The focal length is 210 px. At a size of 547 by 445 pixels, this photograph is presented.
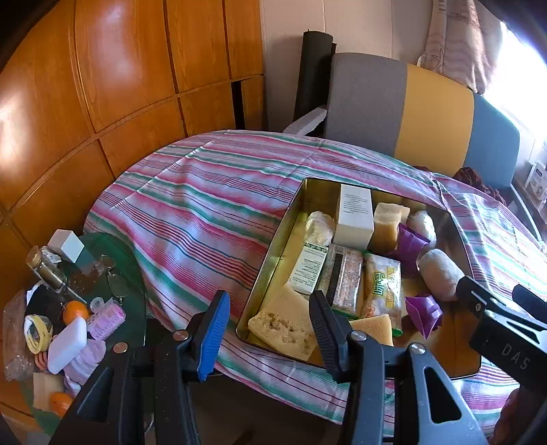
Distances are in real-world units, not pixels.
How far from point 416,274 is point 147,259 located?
1.291ft

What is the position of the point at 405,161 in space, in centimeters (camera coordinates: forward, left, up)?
(80.8, -65.5, 37.2)

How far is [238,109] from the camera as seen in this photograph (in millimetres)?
1008

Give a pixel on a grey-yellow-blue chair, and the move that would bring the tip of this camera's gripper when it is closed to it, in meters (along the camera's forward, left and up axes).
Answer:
[427, 113], offset (0.490, -0.723, 0.607)

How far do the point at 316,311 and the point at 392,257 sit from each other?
206mm

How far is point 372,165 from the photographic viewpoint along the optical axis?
0.446 meters

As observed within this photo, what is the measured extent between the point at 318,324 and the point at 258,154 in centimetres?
49.0

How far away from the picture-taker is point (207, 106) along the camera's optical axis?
81.1 centimetres

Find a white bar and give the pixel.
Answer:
(67, 344)

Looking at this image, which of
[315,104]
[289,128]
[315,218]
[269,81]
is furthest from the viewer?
[269,81]

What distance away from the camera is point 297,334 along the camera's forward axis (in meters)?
0.184

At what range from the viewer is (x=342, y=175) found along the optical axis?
1.383 feet

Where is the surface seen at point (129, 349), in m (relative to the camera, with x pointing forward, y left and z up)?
(0.061, 0.056, -0.044)

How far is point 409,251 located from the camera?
0.773 feet

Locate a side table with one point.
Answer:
(127, 270)

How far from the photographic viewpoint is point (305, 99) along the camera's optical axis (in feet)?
3.071

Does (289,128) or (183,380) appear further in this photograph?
(289,128)

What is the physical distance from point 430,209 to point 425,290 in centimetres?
14.5

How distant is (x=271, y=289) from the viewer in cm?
25.3

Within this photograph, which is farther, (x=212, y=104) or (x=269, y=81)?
(x=269, y=81)
